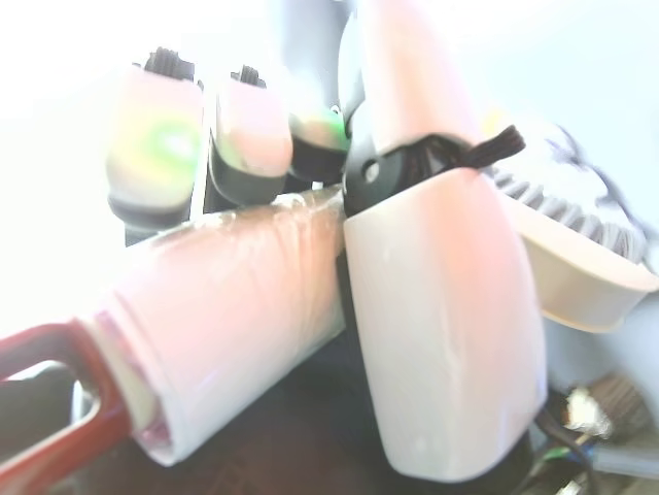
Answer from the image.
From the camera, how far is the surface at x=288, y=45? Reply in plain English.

It's about 40 centimeters away.

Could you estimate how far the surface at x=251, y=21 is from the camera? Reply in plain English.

I'd say 36 centimeters.

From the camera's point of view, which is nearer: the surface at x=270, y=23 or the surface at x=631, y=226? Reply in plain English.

Going with the surface at x=631, y=226.

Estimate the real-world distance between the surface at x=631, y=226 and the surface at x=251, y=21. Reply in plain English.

That's roughly 41 centimeters.

